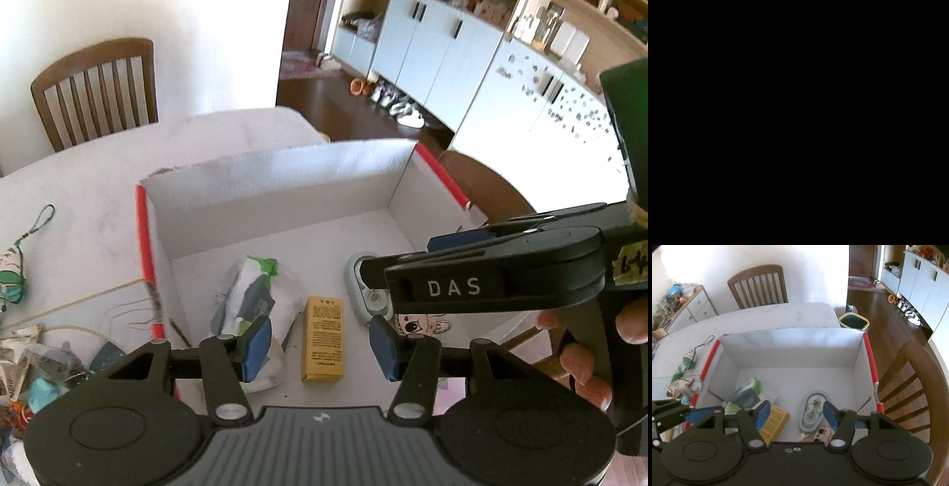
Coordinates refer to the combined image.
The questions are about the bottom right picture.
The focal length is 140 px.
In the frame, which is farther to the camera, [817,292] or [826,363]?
[817,292]

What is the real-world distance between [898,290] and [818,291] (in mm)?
1678

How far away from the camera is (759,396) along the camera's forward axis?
25.4 cm

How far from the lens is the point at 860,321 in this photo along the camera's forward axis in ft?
3.46

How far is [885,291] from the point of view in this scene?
184.3 centimetres

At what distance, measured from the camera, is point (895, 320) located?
4.702 feet

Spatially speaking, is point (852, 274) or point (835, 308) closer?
point (835, 308)

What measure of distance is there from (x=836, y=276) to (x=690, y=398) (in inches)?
48.79

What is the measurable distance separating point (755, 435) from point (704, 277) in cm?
142.4

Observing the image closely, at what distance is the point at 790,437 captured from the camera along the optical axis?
0.24 metres

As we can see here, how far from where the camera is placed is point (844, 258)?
77.5 centimetres

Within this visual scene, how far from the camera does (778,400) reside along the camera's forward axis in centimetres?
27.7

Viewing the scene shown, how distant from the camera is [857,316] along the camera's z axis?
1071mm

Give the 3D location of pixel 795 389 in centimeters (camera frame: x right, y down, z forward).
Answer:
(-0.5, 3.5, 28.6)

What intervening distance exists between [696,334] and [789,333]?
504 mm

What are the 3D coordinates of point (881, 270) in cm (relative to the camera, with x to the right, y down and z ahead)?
(161.9, -196.2, 175.4)

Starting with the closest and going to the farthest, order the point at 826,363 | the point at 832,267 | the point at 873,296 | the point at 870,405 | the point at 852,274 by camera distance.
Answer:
the point at 870,405 < the point at 826,363 < the point at 832,267 < the point at 873,296 < the point at 852,274

